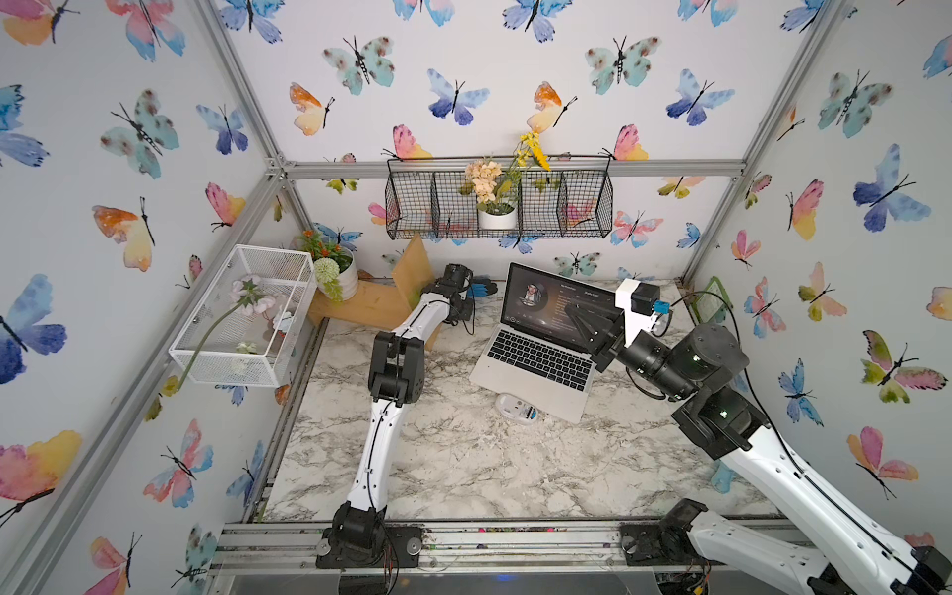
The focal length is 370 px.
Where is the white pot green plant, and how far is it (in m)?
(335, 271), 0.956 m
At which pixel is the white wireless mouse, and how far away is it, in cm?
(510, 405), 92.2 cm
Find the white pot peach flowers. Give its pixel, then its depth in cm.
(498, 192), 87.9 cm
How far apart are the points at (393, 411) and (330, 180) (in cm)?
66.7
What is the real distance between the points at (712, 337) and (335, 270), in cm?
84.7
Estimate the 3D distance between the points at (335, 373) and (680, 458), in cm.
89.6
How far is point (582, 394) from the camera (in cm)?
96.7
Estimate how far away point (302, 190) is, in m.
1.022
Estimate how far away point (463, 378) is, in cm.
100.5
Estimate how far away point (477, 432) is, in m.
0.911
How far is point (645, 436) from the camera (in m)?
0.905
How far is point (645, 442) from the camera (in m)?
0.898
